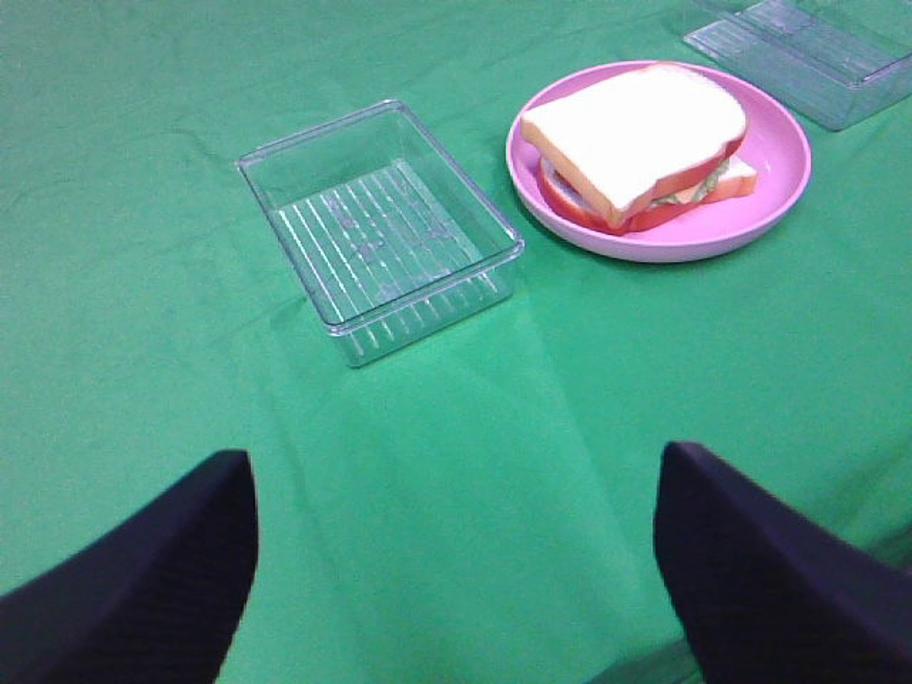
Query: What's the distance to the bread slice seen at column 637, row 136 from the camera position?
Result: 48.7 cm
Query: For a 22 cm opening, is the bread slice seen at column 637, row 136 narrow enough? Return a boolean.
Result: true
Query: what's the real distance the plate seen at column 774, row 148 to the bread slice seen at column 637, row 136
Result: 11.2 cm
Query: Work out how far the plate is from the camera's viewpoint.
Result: 51.8 cm
